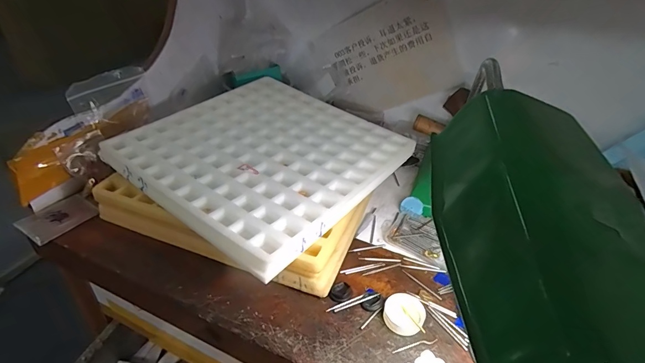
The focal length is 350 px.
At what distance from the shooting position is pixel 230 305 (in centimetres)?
29.6

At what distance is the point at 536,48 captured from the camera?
46.2 centimetres

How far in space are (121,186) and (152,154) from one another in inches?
1.81

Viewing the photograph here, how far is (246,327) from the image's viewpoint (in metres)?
0.280

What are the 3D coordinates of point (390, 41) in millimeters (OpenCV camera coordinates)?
(99, -204, 509)

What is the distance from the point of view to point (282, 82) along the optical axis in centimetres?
54.4

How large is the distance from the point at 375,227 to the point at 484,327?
24.5cm

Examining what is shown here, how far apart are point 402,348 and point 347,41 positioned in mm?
441

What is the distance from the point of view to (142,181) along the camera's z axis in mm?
343

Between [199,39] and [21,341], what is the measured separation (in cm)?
142.0

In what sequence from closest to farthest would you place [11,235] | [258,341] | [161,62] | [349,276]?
[258,341]
[349,276]
[161,62]
[11,235]

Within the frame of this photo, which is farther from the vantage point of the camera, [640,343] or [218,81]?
[218,81]

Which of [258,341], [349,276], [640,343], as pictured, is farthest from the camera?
[349,276]

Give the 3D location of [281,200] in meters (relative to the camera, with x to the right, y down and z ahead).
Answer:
(-0.039, 0.018, 0.331)

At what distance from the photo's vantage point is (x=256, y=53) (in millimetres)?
519

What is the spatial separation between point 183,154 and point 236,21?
274 mm

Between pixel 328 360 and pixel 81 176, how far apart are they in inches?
13.32

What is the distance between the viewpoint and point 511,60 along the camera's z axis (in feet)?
1.562

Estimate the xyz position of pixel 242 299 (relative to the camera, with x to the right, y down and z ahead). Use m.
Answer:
(-0.069, 0.101, 0.302)

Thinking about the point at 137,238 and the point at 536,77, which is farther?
the point at 536,77

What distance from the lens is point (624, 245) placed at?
134 mm

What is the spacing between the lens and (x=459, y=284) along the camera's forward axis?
0.512 ft
